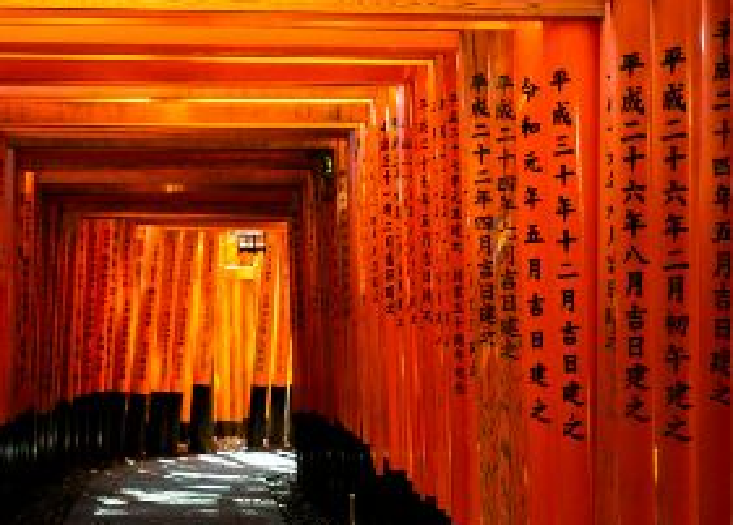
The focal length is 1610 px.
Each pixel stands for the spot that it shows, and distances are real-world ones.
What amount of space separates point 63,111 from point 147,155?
3.30m

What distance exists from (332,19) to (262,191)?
1223 cm

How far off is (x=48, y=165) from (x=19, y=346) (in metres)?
1.97

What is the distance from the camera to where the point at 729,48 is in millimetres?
4609

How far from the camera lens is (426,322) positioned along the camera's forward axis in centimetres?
889

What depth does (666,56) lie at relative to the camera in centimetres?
508

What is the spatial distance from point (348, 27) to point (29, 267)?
10.0 m

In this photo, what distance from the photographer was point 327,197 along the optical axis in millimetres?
14263

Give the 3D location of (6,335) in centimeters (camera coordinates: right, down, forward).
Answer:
(-329, 66, 1452)

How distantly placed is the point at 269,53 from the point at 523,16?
198 cm

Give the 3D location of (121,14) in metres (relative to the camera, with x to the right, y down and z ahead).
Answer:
(-0.93, -0.94, 6.14)

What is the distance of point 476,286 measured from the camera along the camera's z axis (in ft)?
23.7

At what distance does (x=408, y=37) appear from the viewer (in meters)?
7.64

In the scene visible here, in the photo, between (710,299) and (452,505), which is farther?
(452,505)

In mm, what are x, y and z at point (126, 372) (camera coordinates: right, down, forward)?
(-3567, 1621, 23806)

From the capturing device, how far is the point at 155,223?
2291 centimetres

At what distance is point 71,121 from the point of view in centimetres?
1083

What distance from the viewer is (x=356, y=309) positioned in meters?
12.2

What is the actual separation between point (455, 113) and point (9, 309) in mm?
7561

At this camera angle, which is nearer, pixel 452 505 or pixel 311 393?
pixel 452 505

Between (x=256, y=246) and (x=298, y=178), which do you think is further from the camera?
(x=256, y=246)

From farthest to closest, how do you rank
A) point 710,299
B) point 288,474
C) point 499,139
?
point 288,474 → point 499,139 → point 710,299

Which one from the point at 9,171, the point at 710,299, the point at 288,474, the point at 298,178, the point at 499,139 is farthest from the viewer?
the point at 288,474
